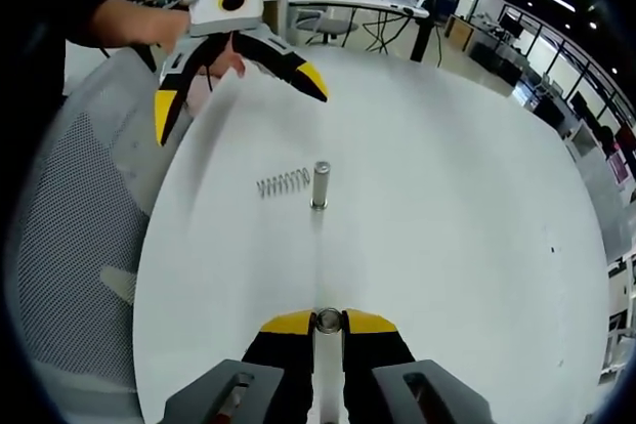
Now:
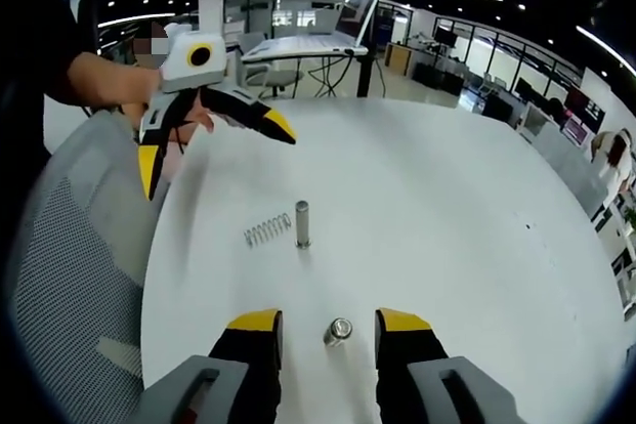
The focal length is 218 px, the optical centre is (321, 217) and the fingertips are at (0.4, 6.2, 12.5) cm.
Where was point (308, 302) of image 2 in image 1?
[309, 270]
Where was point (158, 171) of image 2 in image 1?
[174, 116]
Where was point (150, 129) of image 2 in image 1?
[170, 73]
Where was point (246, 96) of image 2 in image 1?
[281, 46]
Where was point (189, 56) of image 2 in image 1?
[221, 1]
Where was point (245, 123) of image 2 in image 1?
[276, 73]
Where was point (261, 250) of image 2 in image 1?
[273, 203]
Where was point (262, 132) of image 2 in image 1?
[293, 84]
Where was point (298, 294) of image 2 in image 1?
[301, 259]
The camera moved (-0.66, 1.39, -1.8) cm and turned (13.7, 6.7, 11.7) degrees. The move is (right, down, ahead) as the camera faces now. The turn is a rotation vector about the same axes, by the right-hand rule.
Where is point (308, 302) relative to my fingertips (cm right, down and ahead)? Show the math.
Same point in image 1: (309, 270)
Lens distortion: too large to triangulate
Depth ≈ 18.8 cm
Right of the camera ≈ -1.2 cm
Down from the camera ≈ 7.8 cm
Offset = (right, down, depth) - fingertips = (-1.2, 7.8, 18.8) - (0.4, 6.2, 12.5) = (-1.6, 1.6, 6.3) cm
Between the fingers? no
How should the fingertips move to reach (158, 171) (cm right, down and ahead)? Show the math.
Same point in image 1: (174, 116)
Lens distortion: too large to triangulate
Depth ≈ 14.8 cm
Right of the camera ≈ -14.3 cm
Down from the camera ≈ -4.1 cm
Offset = (right, down, depth) - fingertips = (-14.3, -4.1, 14.8) - (0.4, 6.2, 12.5) = (-14.7, -10.3, 2.3) cm
Between the fingers? no
